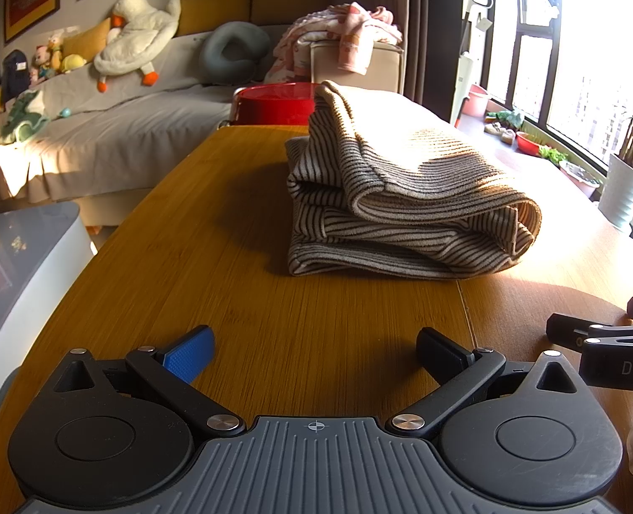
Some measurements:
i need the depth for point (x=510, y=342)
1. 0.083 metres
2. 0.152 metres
2

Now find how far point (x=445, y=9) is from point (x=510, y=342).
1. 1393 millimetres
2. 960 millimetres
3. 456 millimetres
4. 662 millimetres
1

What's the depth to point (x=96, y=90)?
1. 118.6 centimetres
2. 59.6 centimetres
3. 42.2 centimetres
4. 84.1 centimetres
1

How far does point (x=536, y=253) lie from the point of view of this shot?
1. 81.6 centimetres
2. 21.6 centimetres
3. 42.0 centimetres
2

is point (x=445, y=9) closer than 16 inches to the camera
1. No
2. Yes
1

